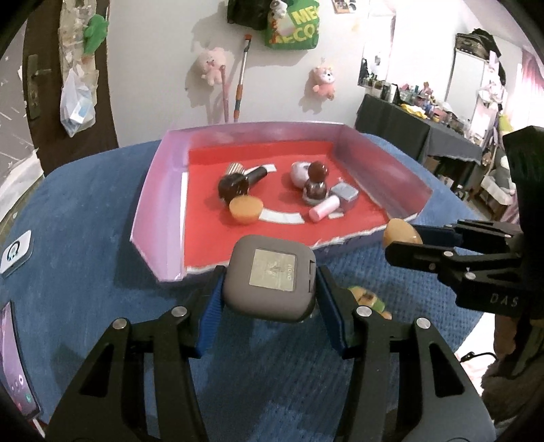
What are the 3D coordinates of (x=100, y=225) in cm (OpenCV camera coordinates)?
(-22.5, 1.2, 21.1)

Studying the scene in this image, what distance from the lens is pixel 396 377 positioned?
0.371 feet

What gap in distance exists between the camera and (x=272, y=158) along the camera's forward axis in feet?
1.138

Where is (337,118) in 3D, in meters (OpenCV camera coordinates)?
(0.527, -0.774, 1.467)

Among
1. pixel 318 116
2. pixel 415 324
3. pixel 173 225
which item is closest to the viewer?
pixel 415 324

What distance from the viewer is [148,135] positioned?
3.900ft

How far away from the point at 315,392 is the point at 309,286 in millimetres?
94

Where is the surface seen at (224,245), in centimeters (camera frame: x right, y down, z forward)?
(-4.6, 2.9, 20.8)

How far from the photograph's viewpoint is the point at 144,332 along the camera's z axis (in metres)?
0.063

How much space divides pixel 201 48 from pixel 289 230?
1.295 metres

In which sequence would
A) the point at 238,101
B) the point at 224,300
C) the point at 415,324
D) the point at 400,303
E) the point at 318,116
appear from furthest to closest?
1. the point at 318,116
2. the point at 238,101
3. the point at 400,303
4. the point at 224,300
5. the point at 415,324

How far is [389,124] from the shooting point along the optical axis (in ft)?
3.897

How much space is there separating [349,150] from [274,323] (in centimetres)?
32.2

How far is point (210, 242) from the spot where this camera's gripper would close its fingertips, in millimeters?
99

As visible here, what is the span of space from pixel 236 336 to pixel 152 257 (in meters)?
0.092

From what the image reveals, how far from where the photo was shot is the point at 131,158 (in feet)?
1.133

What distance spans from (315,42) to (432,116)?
3.951ft

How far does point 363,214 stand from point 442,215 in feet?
0.613

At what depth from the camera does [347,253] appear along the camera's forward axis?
0.214m

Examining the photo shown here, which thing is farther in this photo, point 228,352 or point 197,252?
point 197,252

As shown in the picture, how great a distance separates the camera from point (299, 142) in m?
0.346

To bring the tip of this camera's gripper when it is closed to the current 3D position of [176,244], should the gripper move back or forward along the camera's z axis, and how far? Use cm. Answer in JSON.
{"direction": "forward", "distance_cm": 7.2}

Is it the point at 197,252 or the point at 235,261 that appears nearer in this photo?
the point at 235,261

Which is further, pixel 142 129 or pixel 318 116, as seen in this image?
pixel 318 116

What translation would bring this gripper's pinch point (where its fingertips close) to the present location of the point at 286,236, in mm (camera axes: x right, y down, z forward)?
(17, -14, 95)

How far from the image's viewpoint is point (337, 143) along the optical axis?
0.374 metres

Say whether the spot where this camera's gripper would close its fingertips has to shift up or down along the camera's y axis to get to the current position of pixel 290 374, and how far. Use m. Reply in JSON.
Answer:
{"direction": "down", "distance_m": 0.082}
